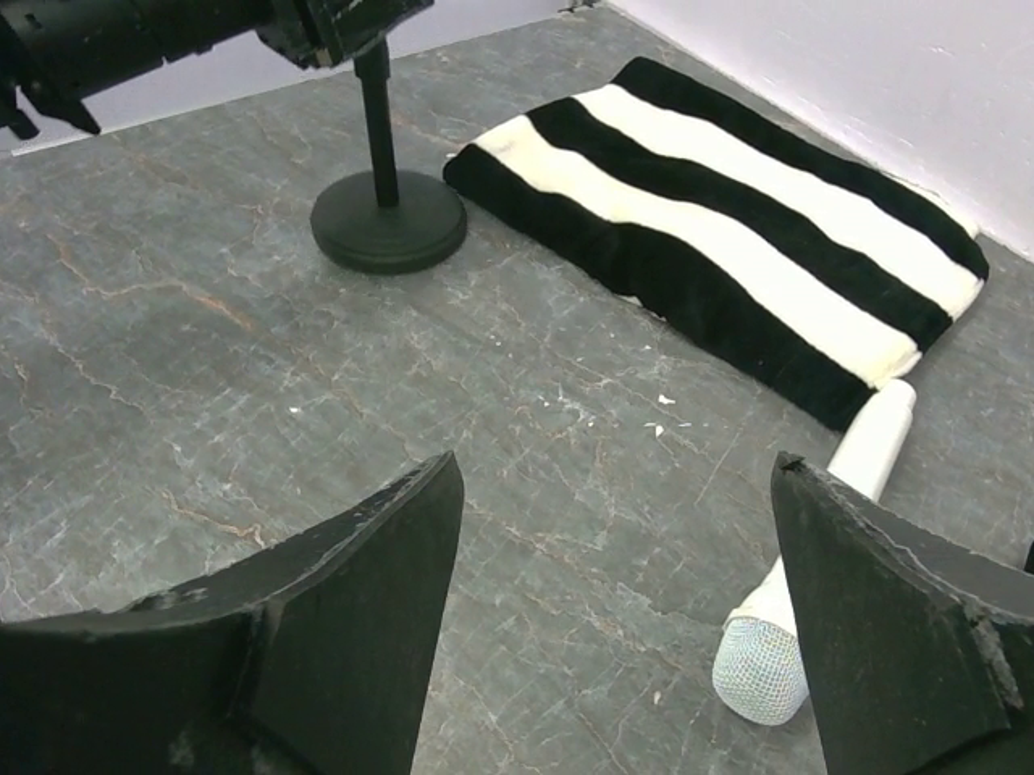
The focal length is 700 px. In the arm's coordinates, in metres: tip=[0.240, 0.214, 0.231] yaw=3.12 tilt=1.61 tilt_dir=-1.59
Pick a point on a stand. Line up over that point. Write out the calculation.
Stand: at (386, 222)
Spot straight below the gripper: (574, 746)
Gap right in the image ≈ -0.154 m
Gap up in the image ≈ 0.341 m
Image right, in the arm's axes = (cos(yaw), sin(yaw)) = (cos(3.12), sin(3.12)) = (-1.000, 0.022)
Image up, in the arm's axes = (-sin(yaw), cos(yaw)) = (-0.022, -1.000)
Move = gap right × image right + gap up × image up = -0.154 × (-1.000, 0.022) + 0.341 × (-0.022, -1.000) = (0.146, -0.344) m
Goal = tip + move = (0.240, 0.214) + (0.146, -0.344) = (0.386, -0.130) m
Length of the move = √(0.146² + (-0.344)²) = 0.374 m
Lined up to begin with (within 0.02 m)? 0.374 ≥ 0.02, so no
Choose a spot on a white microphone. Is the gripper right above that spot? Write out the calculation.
White microphone: at (756, 666)
Spot straight below the gripper: (574, 746)
Gap right in the image ≈ 0.077 m
Gap up in the image ≈ 0.023 m
Image right, in the arm's axes = (cos(yaw), sin(yaw)) = (cos(3.12), sin(3.12)) = (-1.000, 0.022)
Image up, in the arm's axes = (-sin(yaw), cos(yaw)) = (-0.022, -1.000)
Move = gap right × image right + gap up × image up = 0.077 × (-1.000, 0.022) + 0.023 × (-0.022, -1.000) = (-0.078, -0.021) m
Goal = tip + move = (0.240, 0.214) + (-0.078, -0.021) = (0.162, 0.193) m
Length of the move = √((-0.078)² + (-0.021)²) = 0.081 m
Lined up (within 0.02 m)? 0.081 ≥ 0.02, so no
